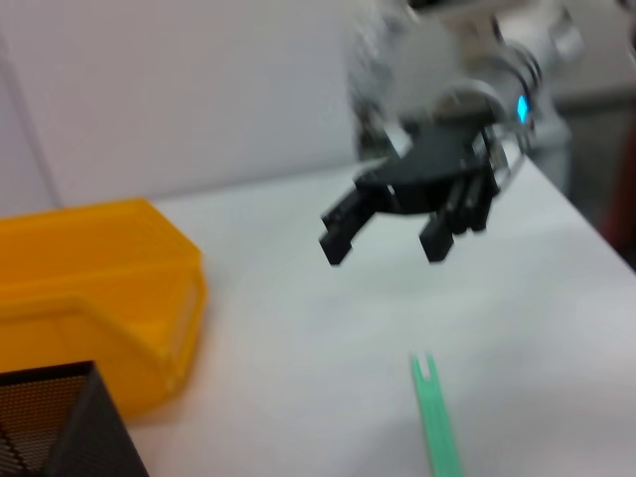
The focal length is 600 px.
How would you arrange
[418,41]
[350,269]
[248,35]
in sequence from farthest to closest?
[418,41]
[248,35]
[350,269]

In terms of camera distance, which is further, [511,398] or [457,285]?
[457,285]

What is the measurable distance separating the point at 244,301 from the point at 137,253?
103mm

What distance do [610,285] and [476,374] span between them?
0.475 feet

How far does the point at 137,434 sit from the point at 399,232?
31.2 cm

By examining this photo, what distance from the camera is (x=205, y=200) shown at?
0.766 m

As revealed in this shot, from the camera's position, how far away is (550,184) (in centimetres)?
64.2

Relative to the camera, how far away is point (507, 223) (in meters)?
0.585

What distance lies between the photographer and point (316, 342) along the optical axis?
0.474 m

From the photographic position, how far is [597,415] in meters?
0.366

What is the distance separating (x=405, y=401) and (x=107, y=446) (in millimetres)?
188

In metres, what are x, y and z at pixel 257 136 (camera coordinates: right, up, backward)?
(-0.068, 0.134, -0.774)

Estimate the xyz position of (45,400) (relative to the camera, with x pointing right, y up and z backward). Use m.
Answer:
(-0.145, -0.087, -0.333)

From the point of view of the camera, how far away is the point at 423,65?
2.368 meters

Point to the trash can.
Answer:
(88, 288)

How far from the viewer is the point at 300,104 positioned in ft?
2.495

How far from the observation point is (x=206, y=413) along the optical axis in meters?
0.427

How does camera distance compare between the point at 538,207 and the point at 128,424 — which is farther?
the point at 538,207

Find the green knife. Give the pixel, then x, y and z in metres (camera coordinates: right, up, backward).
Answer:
(436, 418), at (0.079, -0.113, -0.386)
